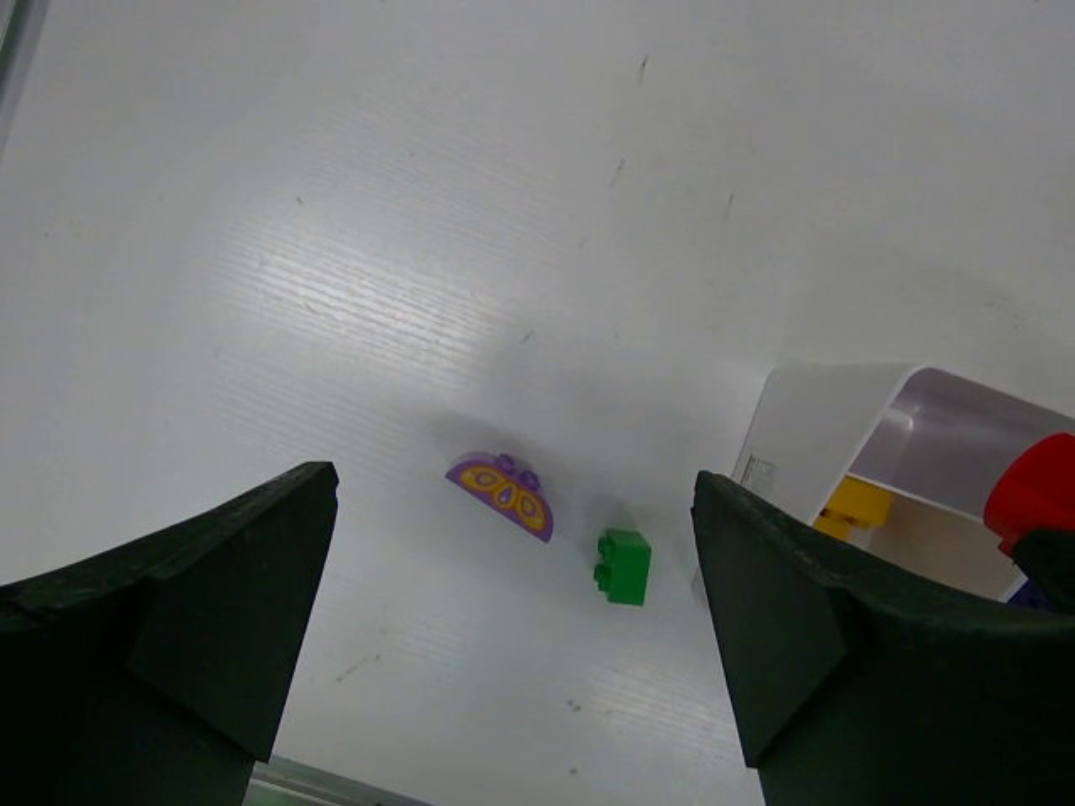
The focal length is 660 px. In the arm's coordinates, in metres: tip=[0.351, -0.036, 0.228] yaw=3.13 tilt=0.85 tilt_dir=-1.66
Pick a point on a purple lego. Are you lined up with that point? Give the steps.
Purple lego: pixel (506, 486)
Going straight down, the gripper lands at: (494, 425)
Gap right in the picture ≈ 0.005 m
Gap up in the picture ≈ -0.029 m
Picture right, in the arm's axes = (cos(yaw), sin(yaw)) = (cos(3.13), sin(3.13)) = (-1.000, 0.012)
Picture up, in the arm's axes = (-sin(yaw), cos(yaw)) = (-0.012, -1.000)
Move = gap right * picture right + gap up * picture up = 0.005 * (-1.000, 0.012) + (-0.029) * (-0.012, -1.000) = (-0.005, 0.029) m
Goal = tip + move = (0.351, -0.036) + (-0.005, 0.029) = (0.346, -0.007) m
Distance to move = sqrt((-0.005)^2 + 0.029^2) = 0.029 m
Lined up (within 0.02 m)? 0.029 >= 0.02, so no
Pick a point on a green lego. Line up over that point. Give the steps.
Green lego: pixel (622, 571)
Going straight down, the gripper lands at: (494, 425)
Gap right in the picture ≈ 0.067 m
Gap up in the picture ≈ -0.074 m
Picture right, in the arm's axes = (cos(yaw), sin(yaw)) = (cos(3.13), sin(3.13)) = (-1.000, 0.012)
Picture up, in the arm's axes = (-sin(yaw), cos(yaw)) = (-0.012, -1.000)
Move = gap right * picture right + gap up * picture up = 0.067 * (-1.000, 0.012) + (-0.074) * (-0.012, -1.000) = (-0.066, 0.075) m
Goal = tip + move = (0.351, -0.036) + (-0.066, 0.075) = (0.285, 0.039) m
Distance to move = sqrt((-0.066)^2 + 0.075^2) = 0.100 m
Lined up already (within 0.02 m)? 0.100 >= 0.02, so no
